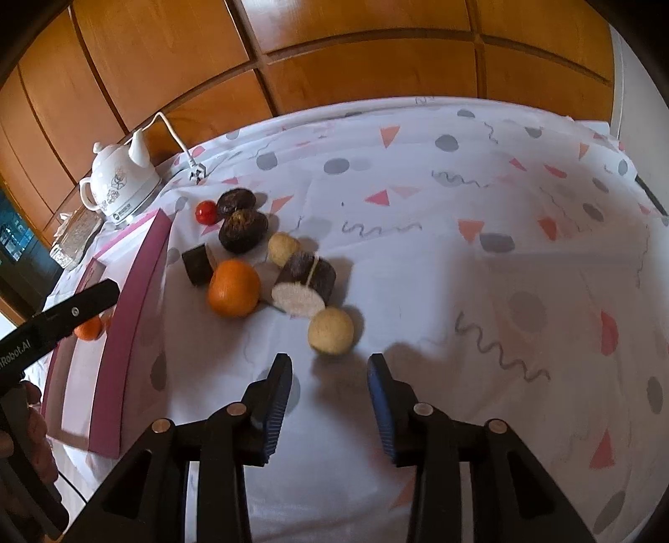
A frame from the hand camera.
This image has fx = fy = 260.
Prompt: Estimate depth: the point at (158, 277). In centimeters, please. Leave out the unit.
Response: 23.0

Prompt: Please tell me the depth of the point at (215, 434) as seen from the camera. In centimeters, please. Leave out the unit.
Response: 6.1

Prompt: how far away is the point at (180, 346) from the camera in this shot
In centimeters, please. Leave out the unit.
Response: 17.0

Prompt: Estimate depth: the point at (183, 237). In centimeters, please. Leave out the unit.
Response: 25.3

